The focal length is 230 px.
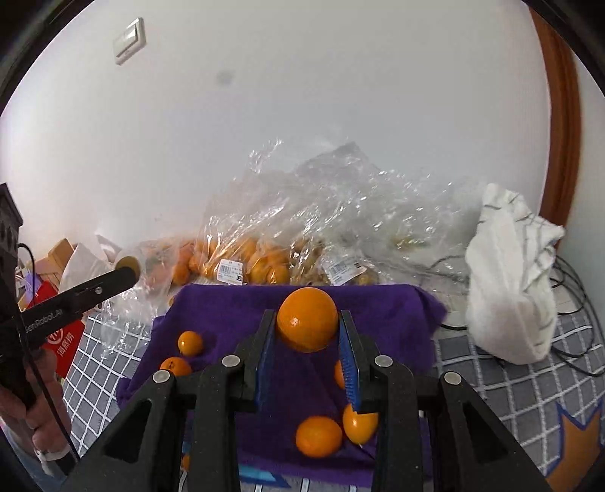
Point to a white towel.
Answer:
[507,280]

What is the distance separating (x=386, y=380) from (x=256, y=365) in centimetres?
4.6

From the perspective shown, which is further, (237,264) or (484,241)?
(237,264)

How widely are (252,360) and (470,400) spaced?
7.9cm

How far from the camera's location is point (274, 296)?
292 millimetres

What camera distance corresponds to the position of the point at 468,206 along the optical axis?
31.8 cm

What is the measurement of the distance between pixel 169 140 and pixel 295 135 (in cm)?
24.0

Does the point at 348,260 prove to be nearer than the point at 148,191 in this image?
Yes

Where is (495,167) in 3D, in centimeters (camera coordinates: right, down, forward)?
(33.5, -16.0, 28.9)

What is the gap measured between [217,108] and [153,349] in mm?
373

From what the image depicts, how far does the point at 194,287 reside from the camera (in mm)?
321

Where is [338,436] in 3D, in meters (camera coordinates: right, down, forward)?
(0.026, 0.149, 0.151)

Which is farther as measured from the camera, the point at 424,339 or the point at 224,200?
the point at 224,200

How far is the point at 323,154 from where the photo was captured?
1.090 ft

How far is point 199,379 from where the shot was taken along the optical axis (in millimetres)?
69

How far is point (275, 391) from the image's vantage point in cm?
21.4

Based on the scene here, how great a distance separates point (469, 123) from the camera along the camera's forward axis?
259 millimetres

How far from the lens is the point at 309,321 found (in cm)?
10.1

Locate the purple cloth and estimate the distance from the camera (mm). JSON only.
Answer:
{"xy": [235, 314], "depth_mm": 302}
